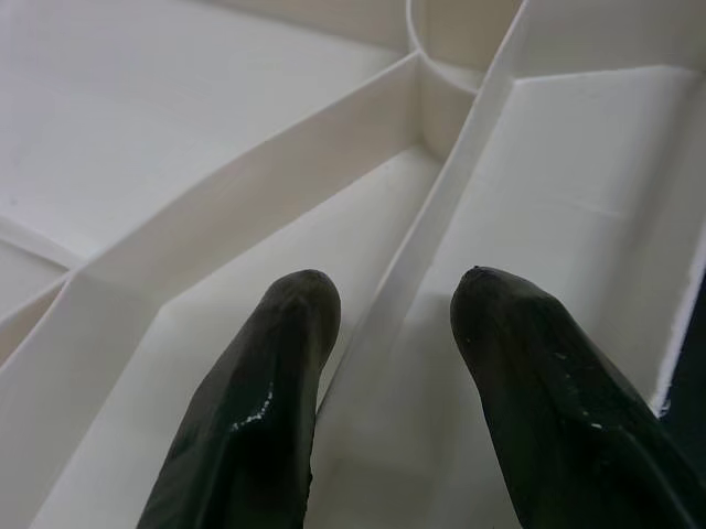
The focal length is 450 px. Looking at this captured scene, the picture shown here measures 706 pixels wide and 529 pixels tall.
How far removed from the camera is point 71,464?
0.12m

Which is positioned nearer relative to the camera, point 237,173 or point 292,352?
point 292,352

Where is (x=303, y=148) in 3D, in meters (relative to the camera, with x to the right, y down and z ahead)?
(-0.015, -0.033, 0.126)

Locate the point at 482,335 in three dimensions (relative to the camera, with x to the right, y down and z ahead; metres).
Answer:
(0.023, 0.013, 0.083)

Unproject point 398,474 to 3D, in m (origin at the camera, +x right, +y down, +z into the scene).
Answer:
(0.009, 0.045, 0.096)

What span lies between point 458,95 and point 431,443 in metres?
0.09

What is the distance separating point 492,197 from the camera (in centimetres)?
12.6

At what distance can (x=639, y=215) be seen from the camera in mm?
115

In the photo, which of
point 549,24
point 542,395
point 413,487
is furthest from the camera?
point 549,24

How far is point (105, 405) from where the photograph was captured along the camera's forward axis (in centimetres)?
12.8

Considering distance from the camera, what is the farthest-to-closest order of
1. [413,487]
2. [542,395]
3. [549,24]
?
[549,24], [413,487], [542,395]

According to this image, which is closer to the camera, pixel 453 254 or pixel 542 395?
pixel 542 395

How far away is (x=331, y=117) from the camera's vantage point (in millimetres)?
125

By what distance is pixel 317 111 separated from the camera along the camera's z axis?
0.405 feet

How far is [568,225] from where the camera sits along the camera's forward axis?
11.9cm

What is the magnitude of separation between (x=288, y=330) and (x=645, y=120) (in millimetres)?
119

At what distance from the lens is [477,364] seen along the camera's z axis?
0.09 m

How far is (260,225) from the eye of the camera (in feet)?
0.45

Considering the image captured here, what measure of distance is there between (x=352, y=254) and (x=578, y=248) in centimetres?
6.1

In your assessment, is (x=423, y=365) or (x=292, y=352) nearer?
(x=292, y=352)

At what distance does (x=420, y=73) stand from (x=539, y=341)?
0.297 feet

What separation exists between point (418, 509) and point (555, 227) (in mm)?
78

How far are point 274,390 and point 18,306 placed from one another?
0.11 m
